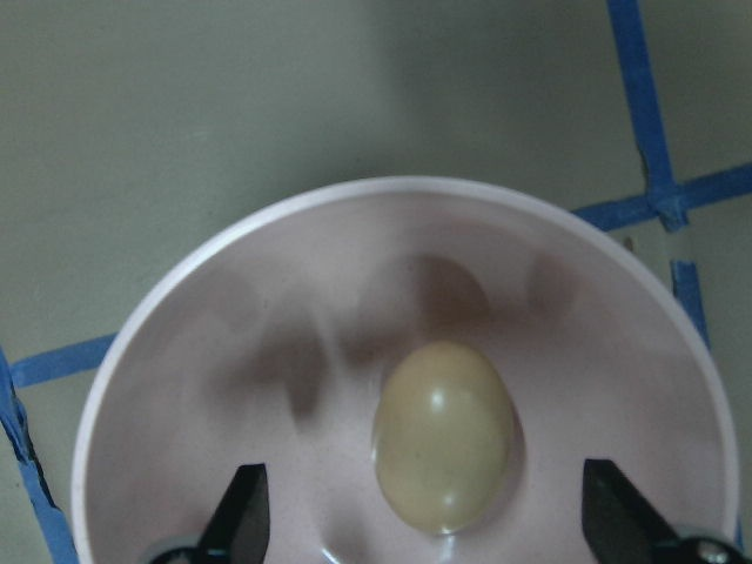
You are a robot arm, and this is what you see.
> Give me the fingertip distance to the egg. Answer in cm. Roughly is fine.
About 2 centimeters.
